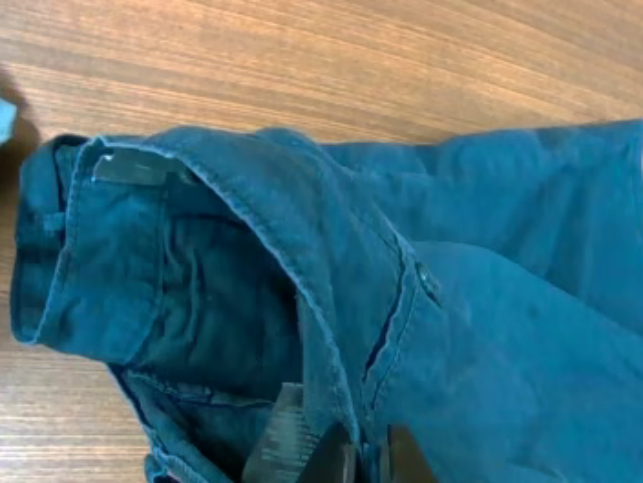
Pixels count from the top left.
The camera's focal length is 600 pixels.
Estimate the distance from the camera to the spot at pixel (99, 119). Report lengths in mm. Leave out the unit.

353

The spot at pixel (525, 374) is how far from the camera? Report lengths in mm. Leave out the unit.

383

Estimate the true distance between the spot at pixel (240, 13) and the spot at pixel (174, 81). Report lengths in mm. Leave out the unit.

70

What's the depth to the spot at pixel (240, 13)? Report lengths in mm. Leave out the unit.

402

The spot at pixel (601, 147) is how far from the camera? Report lengths in mm. Leave out the unit.

458

